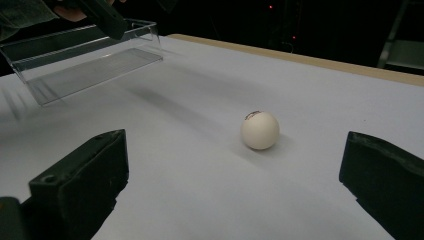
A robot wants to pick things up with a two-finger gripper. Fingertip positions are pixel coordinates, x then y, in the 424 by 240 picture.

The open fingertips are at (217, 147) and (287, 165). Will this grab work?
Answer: No

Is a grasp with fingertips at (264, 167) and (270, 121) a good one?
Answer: Yes

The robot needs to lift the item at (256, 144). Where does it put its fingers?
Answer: [[224, 136], [297, 143]]

